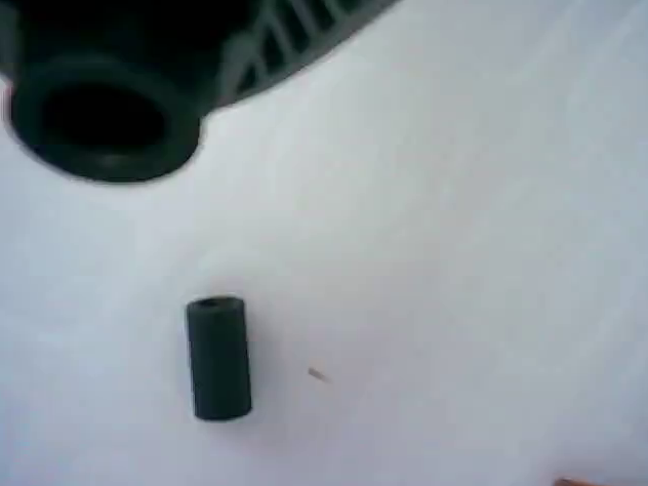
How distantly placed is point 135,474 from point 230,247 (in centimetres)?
14.9

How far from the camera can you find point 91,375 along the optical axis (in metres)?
0.293

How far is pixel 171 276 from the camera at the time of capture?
0.312 meters

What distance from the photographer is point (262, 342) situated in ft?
1.009

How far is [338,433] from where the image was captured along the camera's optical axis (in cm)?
29.9

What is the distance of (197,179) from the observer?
32.9 centimetres

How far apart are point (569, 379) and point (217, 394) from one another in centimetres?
23.5

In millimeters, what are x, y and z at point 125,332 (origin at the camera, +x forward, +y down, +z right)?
(301, 58, -128)

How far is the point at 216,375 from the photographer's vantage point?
0.938ft

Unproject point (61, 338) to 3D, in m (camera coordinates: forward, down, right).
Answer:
(0.297, 0.061, -0.168)

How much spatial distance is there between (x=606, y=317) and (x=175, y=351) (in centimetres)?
29.8

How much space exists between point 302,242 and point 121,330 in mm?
132

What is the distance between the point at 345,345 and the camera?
31.2cm

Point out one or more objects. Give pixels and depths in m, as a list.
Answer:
- black cylindrical sleeve (220, 363): 0.287 m

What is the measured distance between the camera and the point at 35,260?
307 millimetres
